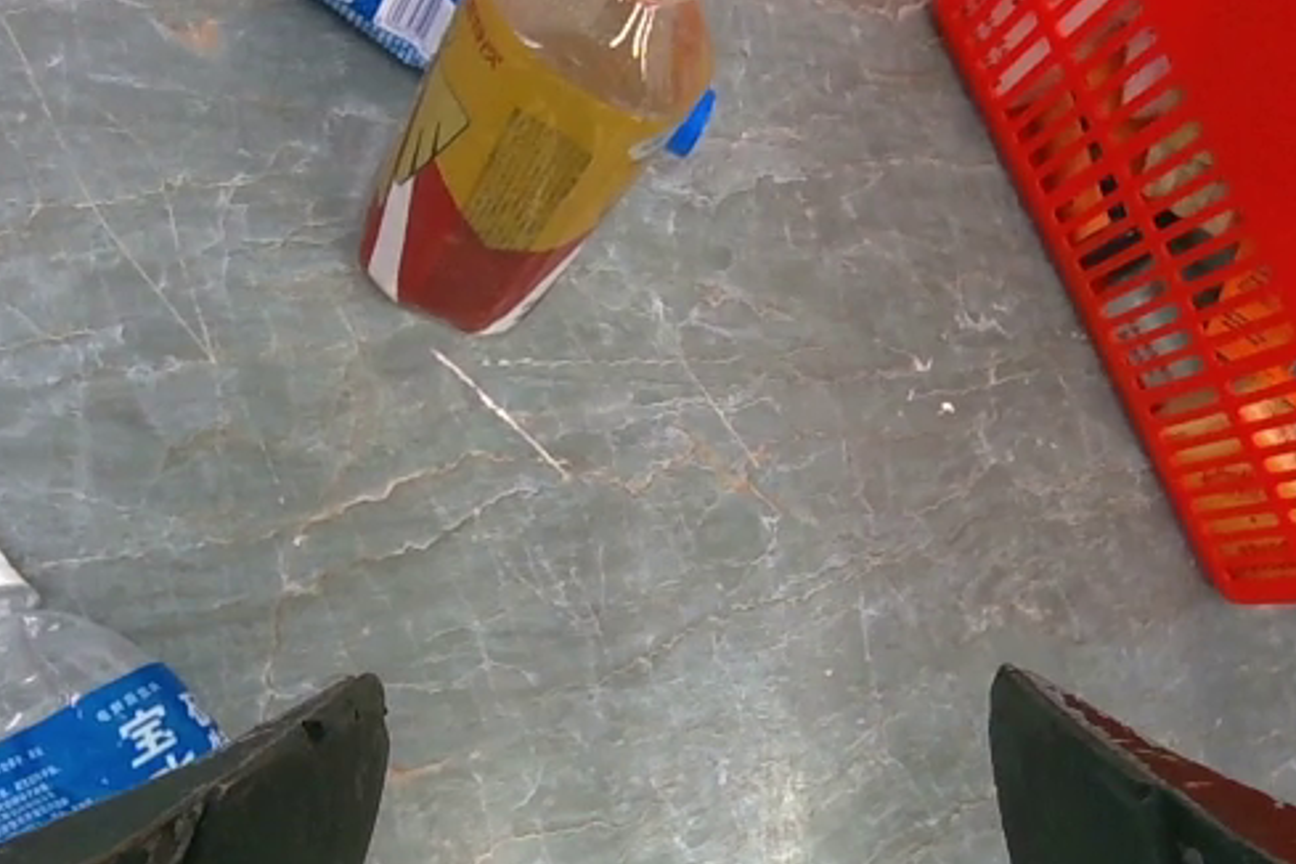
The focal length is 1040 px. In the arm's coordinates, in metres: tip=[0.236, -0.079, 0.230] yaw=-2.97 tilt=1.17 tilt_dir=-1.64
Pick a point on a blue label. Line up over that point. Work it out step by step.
Blue label: pixel (139, 727)
Going straight down, the gripper lands at: (354, 765)
Error right in the picture: about -0.065 m
Error up in the picture: about 0.006 m
Picture right, in the arm's axes = (cos(yaw), sin(yaw)) = (cos(-2.97), sin(-2.97)) = (-0.985, -0.171)
Picture up, in the arm's axes = (-sin(yaw), cos(yaw)) = (0.171, -0.985)
Move = error right * picture right + error up * picture up = -0.065 * (-0.985, -0.171) + 0.006 * (0.171, -0.985) = (0.065, 0.005) m
Goal = tip + move = (0.236, -0.079) + (0.065, 0.005) = (0.301, -0.074) m
Length of the move = sqrt(0.065^2 + 0.005^2) = 0.065 m
Lined up before moving (within 0.02 m)? 0.065 >= 0.02, so no
